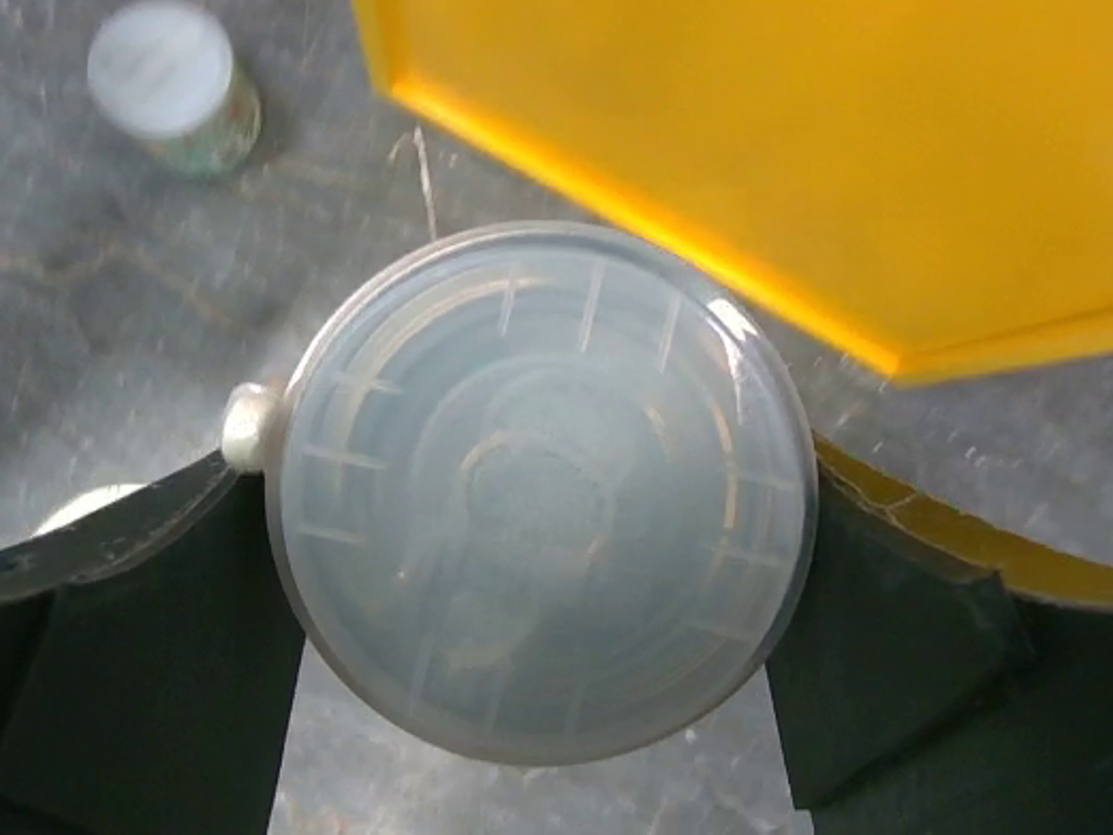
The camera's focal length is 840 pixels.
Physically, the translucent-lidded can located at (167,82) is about 9.0 cm in length.
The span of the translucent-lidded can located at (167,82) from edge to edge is 6.4 cm.
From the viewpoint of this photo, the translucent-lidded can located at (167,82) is 39.5 cm away.
